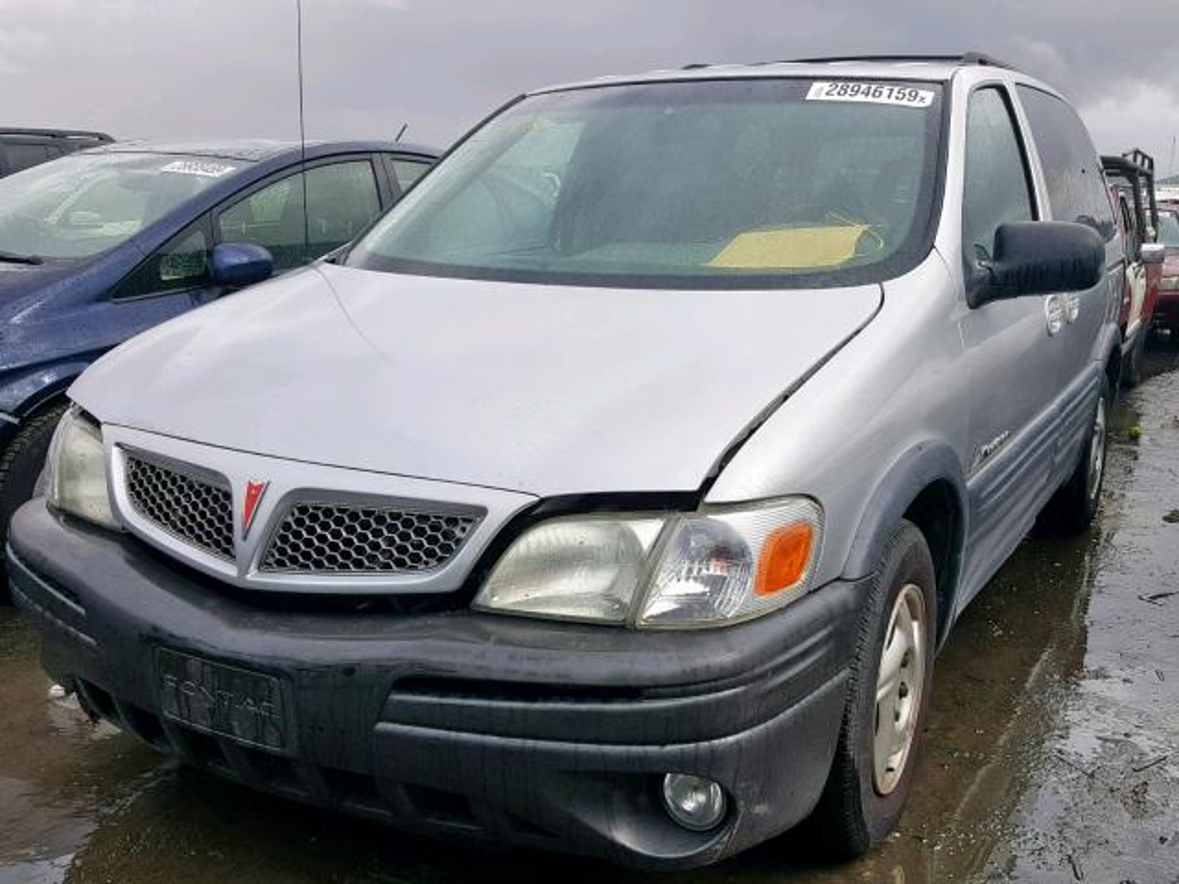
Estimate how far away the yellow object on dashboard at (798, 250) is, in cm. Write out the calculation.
Endpoints: (714, 255), (857, 248)
Real span ~ 34.7 cm
Apparent span = sqrt((857 - 714)**2 + (255 - 248)**2) = 143 px
Focal length ~ 1260 px
Distance from the camera = focal length * real span / apparent span = 1260 * 34.7 / 143 = 305.7 cm
